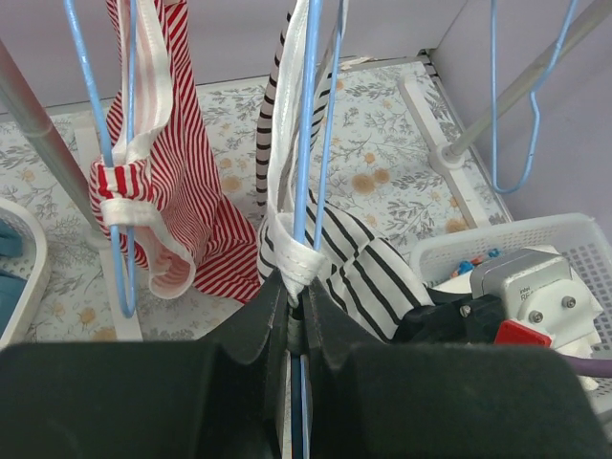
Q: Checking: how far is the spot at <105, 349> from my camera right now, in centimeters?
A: 3.3 cm
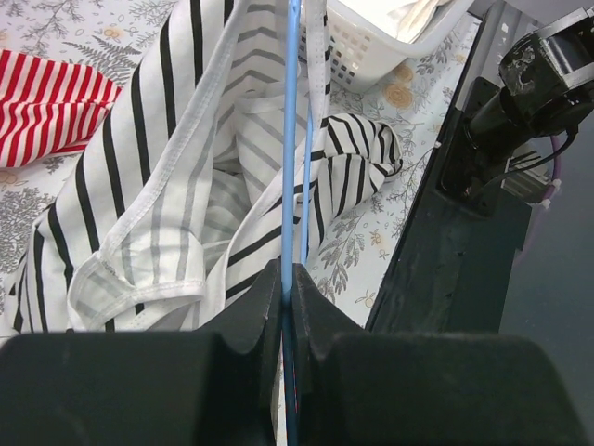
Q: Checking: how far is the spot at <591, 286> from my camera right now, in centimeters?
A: 39.8 cm
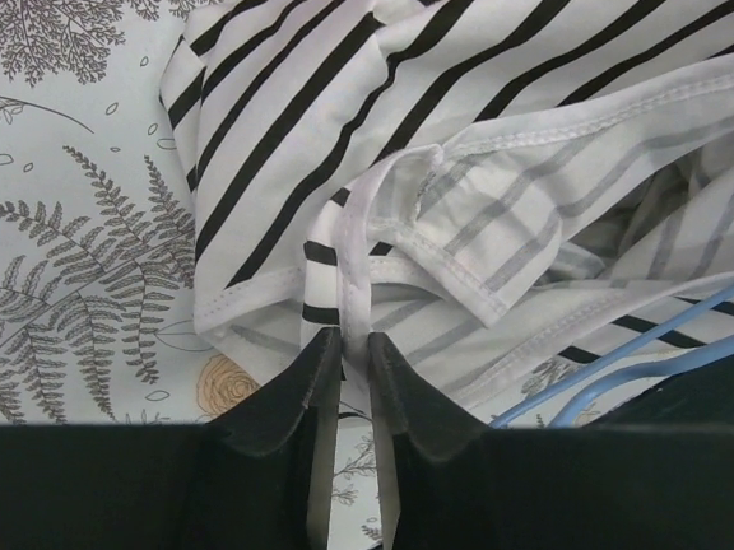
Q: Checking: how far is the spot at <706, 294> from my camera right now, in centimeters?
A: 16.3 cm
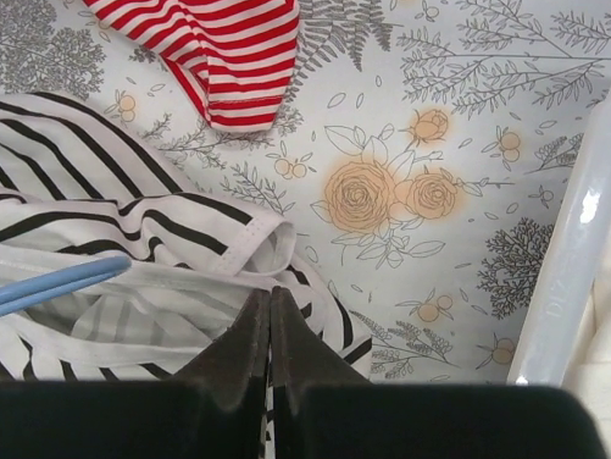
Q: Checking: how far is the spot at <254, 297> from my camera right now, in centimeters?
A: 13.2 cm
